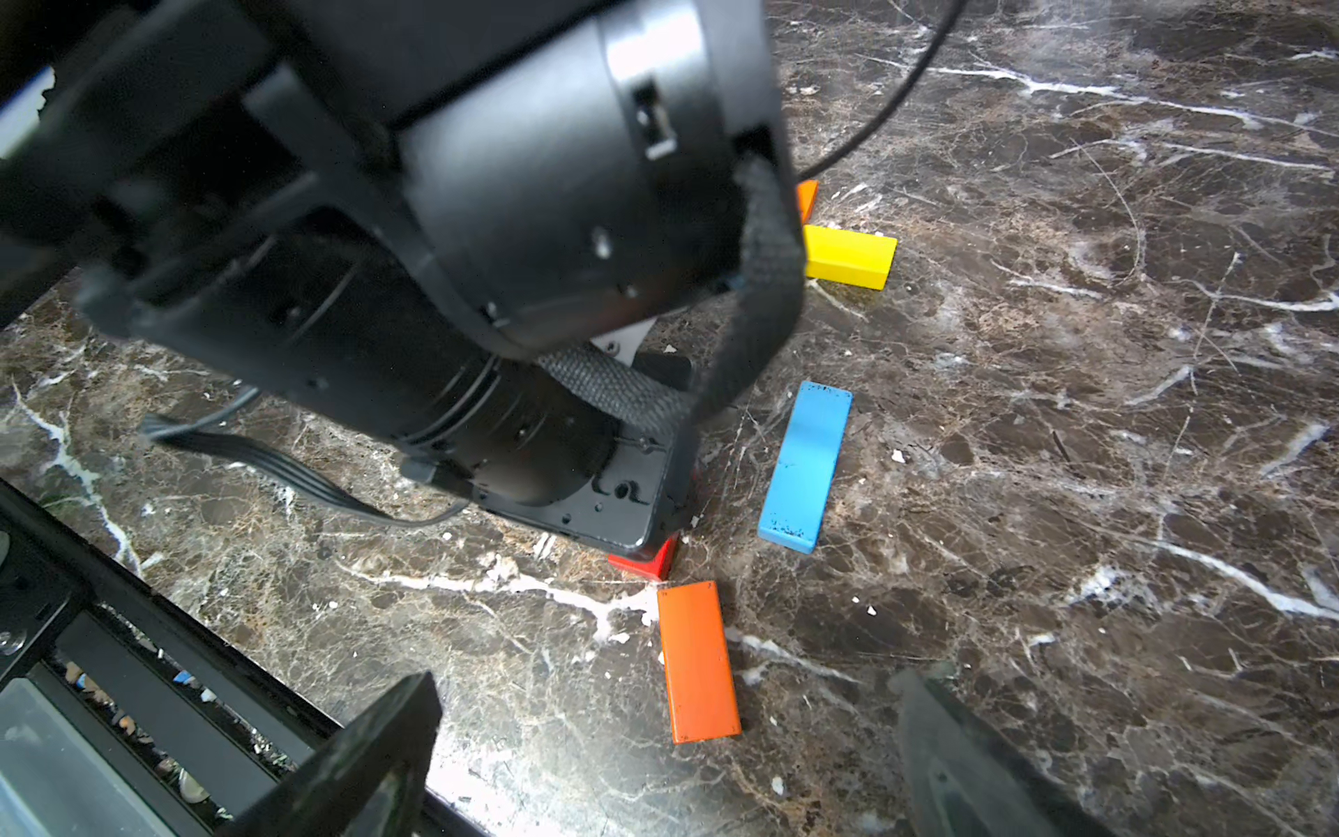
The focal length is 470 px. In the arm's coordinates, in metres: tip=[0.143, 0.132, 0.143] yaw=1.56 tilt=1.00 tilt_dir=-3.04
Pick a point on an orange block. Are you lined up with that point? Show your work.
Orange block: pixel (704, 710)
Going straight down, the gripper lands at: (716, 710)
Gap right in the image ≈ -0.005 m
Gap up in the image ≈ 0.001 m
Image right, in the arm's axes = (cos(yaw), sin(yaw)) = (cos(1.56), sin(1.56)) = (0.011, 1.000)
Image up, in the arm's axes = (-sin(yaw), cos(yaw)) = (-1.000, 0.011)
Move = gap right × image right + gap up × image up = -0.005 × (0.011, 1.000) + 0.001 × (-1.000, 0.011) = (-0.001, -0.005) m
Goal = tip + move = (0.143, 0.132) + (-0.001, -0.005) = (0.142, 0.127) m
Length of the move = √((-0.001)² + (-0.005)²) = 0.005 m
Lined up (within 0.02 m)? 0.005 < 0.02, so yes
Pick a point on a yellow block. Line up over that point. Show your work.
Yellow block: pixel (848, 257)
Going straight down, the gripper lands at: (716, 710)
Gap right in the image ≈ 0.097 m
Gap up in the image ≈ 0.238 m
Image right, in the arm's axes = (cos(yaw), sin(yaw)) = (cos(1.56), sin(1.56)) = (0.011, 1.000)
Image up, in the arm's axes = (-sin(yaw), cos(yaw)) = (-1.000, 0.011)
Move = gap right × image right + gap up × image up = 0.097 × (0.011, 1.000) + 0.238 × (-1.000, 0.011) = (-0.237, 0.100) m
Goal = tip + move = (0.143, 0.132) + (-0.237, 0.100) = (-0.094, 0.232) m
Length of the move = √((-0.237)² + 0.100²) = 0.257 m
Lined up before the move (within 0.02 m)? 0.257 ≥ 0.02, so no
